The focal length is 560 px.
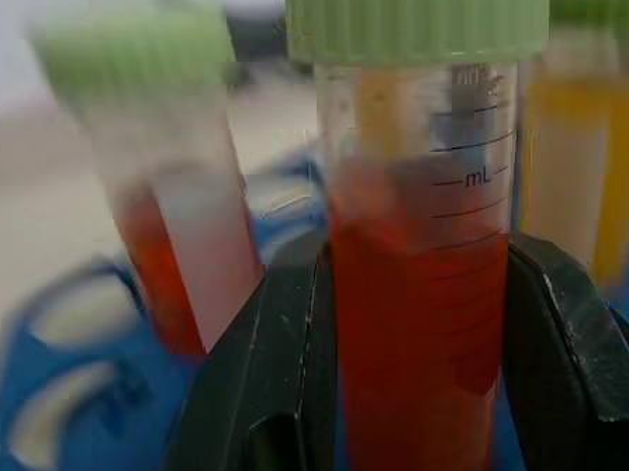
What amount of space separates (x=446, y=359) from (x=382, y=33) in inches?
1.94

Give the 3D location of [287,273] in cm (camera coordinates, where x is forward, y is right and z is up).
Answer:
(8.5, -0.4, -0.6)

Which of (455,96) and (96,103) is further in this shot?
(96,103)

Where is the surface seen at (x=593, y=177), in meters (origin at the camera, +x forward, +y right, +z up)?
(0.124, 0.066, 0.013)

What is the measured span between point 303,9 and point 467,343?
2.16 inches

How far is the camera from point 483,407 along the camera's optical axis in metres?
0.092

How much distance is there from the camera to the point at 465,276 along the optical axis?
0.259 ft

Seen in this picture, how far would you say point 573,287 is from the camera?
7.4 cm

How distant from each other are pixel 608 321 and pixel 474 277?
0.062 ft

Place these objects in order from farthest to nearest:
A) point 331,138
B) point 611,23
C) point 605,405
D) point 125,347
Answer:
1. point 125,347
2. point 611,23
3. point 331,138
4. point 605,405

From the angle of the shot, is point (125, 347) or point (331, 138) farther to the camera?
point (125, 347)

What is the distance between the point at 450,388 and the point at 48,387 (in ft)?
0.341

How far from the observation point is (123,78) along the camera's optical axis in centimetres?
9.7

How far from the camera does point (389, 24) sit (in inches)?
2.64

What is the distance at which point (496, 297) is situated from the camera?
8.4 centimetres

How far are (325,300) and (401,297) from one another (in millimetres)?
12

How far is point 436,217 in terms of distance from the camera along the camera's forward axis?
0.076m

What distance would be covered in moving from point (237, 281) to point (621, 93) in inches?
3.79

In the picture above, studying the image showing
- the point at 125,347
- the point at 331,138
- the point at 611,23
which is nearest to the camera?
the point at 331,138

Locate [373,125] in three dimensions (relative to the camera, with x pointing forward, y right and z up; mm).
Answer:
(76, 8, 15)

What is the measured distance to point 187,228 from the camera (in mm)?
118

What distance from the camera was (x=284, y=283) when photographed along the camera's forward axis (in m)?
0.082
